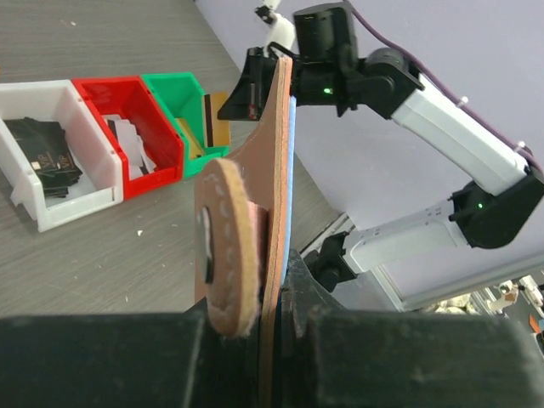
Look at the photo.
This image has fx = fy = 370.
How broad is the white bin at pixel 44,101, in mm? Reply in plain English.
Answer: The estimated width of the white bin at pixel 44,101 is 131 mm.
